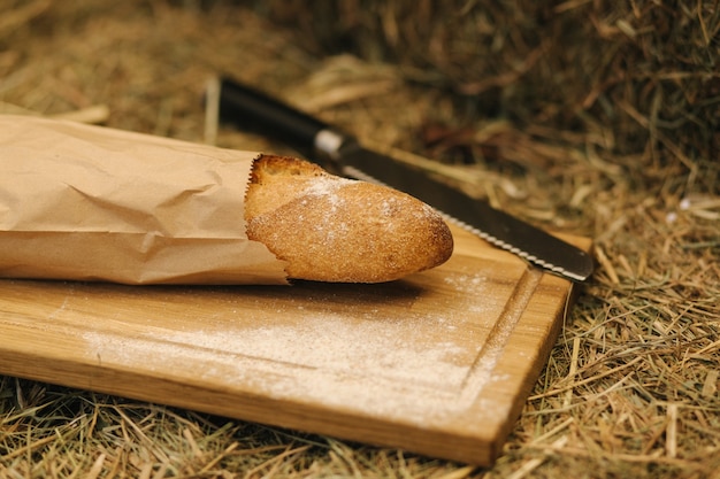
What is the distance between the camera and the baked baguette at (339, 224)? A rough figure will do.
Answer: About 774 millimetres.
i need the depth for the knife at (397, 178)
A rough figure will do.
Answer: About 902 millimetres.
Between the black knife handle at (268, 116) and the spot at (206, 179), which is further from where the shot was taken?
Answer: The black knife handle at (268, 116).
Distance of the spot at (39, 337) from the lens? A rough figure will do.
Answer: About 767 millimetres.
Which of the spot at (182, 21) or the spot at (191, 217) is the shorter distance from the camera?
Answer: The spot at (191, 217).
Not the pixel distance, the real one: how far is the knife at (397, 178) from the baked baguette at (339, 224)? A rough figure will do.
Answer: About 138 millimetres.
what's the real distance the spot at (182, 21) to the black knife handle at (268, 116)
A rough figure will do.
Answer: About 230 millimetres.
